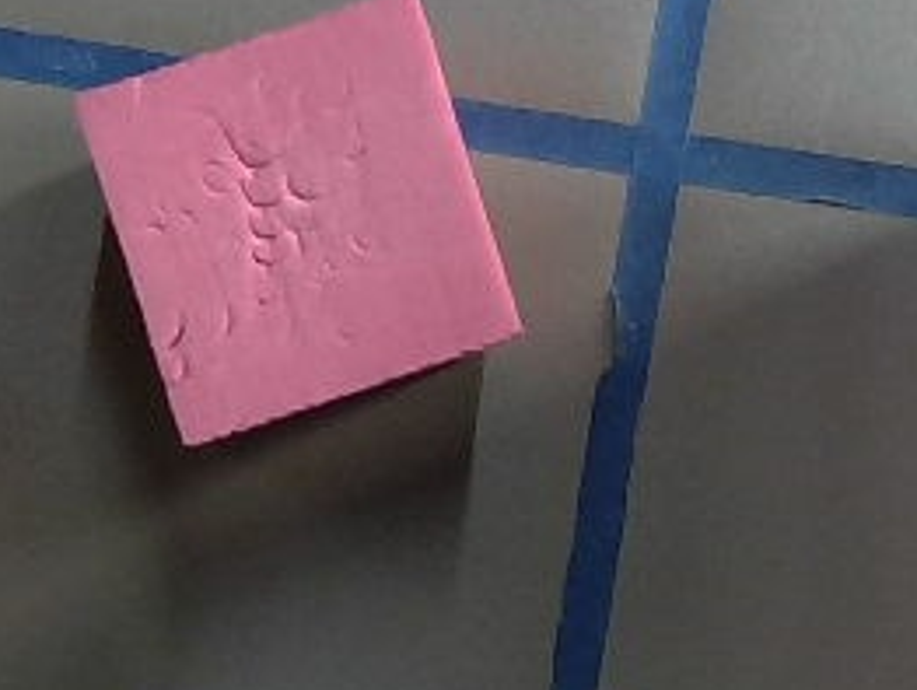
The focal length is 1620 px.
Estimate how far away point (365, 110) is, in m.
0.27
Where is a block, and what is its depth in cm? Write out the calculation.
Pixel: (288, 180)
Edge pixels: (244, 43), (355, 390)
Apparent size = √((355 - 244)² + (390 - 43)²) = 364 px
Real size ≈ 6.0 cm
Depth = focal length · real size / apparent size = 1620 · 6.0 / 364 = 26.7 cm
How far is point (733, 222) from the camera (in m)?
0.33
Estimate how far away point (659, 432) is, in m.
0.33
